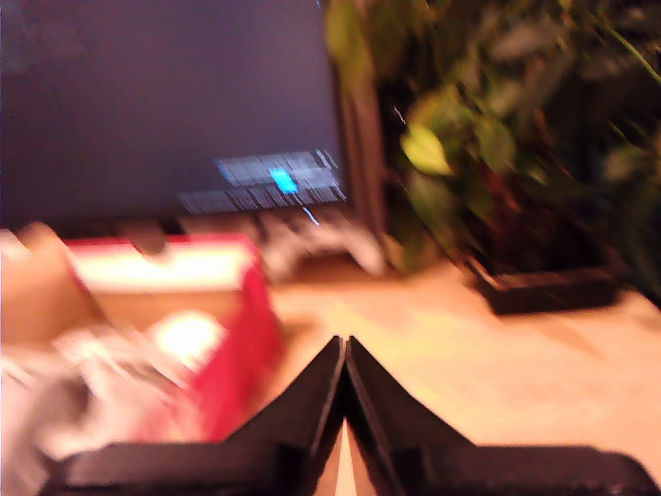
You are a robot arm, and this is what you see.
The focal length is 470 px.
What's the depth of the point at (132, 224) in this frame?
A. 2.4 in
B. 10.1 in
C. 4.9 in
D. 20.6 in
D.
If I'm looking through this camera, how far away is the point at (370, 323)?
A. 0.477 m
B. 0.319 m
A.
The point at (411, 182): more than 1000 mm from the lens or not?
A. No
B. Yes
A.
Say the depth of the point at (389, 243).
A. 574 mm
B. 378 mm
A.
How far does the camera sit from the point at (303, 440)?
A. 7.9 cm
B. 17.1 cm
A.
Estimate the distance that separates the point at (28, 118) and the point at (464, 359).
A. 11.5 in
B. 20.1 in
B.
